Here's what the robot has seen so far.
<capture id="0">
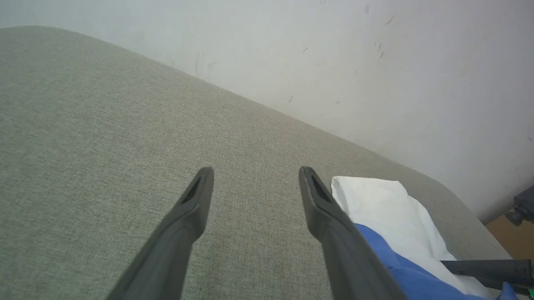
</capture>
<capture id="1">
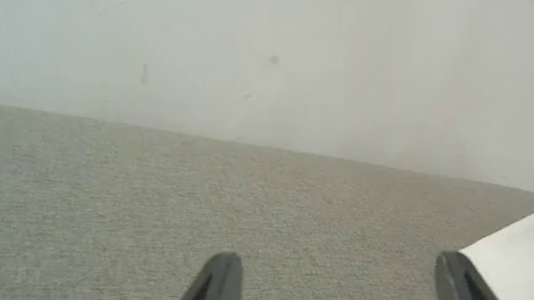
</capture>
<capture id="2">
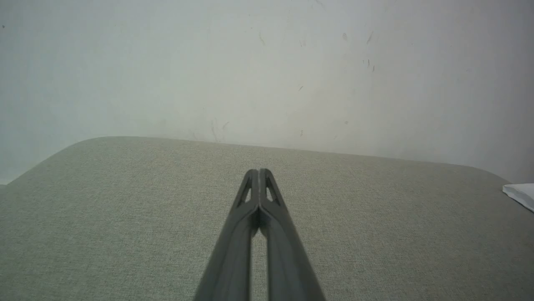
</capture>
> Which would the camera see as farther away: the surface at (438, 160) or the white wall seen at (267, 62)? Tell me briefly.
The surface at (438, 160) is further away.
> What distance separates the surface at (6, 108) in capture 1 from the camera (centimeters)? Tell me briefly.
Roughly 37.0cm from the viewpoint.
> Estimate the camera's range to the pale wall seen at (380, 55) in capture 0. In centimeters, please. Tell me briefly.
Looks like 53.9cm.
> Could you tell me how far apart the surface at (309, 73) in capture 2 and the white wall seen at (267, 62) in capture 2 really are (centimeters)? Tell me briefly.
The distance is about 11.2cm.
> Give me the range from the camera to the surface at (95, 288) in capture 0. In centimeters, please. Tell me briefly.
I'd estimate 13.5cm.
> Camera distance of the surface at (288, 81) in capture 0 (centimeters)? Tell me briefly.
About 57.9cm from the camera.
